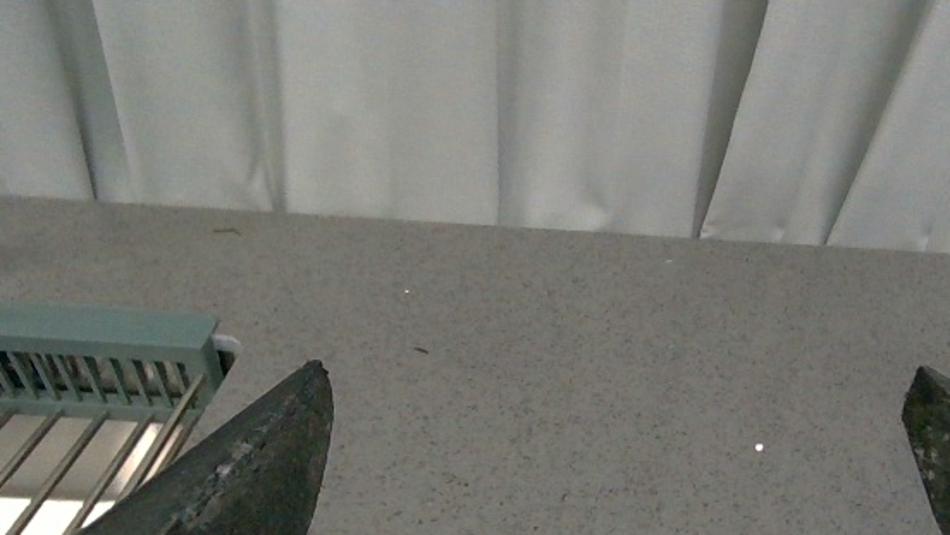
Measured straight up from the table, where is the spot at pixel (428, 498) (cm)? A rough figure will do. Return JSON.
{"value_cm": 0}

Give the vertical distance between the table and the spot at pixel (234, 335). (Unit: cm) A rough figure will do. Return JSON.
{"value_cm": 0}

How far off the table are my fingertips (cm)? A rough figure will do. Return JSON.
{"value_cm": 27}

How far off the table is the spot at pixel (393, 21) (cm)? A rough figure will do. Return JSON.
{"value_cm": 19}

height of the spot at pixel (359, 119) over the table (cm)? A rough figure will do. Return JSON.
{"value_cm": 10}

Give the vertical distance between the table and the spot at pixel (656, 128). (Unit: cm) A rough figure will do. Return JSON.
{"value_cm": 11}

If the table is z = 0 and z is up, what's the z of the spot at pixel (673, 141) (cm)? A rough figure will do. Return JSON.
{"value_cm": 10}

